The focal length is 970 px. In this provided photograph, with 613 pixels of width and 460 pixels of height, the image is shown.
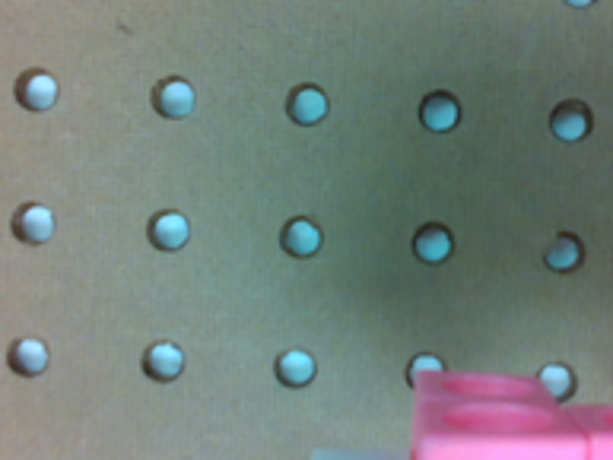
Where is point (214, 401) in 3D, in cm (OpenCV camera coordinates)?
(-1.7, 3.2, 18.6)

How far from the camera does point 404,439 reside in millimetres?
184

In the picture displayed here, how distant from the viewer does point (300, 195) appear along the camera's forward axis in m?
0.183

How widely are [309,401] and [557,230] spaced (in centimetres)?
5.7

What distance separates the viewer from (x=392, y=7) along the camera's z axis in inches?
7.10

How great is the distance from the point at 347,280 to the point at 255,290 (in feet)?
0.057

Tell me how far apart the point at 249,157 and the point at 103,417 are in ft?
0.184

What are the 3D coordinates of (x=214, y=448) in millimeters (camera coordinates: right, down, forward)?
(-17, 41, 187)

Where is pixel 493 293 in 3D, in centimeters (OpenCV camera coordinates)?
(3.5, 1.2, 18.2)

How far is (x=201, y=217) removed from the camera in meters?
0.185

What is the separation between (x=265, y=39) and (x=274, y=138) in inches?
0.72

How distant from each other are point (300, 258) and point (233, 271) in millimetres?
13

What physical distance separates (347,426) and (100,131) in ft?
0.237

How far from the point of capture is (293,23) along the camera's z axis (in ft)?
0.596

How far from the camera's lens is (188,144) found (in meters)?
0.184

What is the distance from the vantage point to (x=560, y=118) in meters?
0.181

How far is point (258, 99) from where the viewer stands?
18.3 cm

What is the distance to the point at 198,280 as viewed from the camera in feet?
0.608
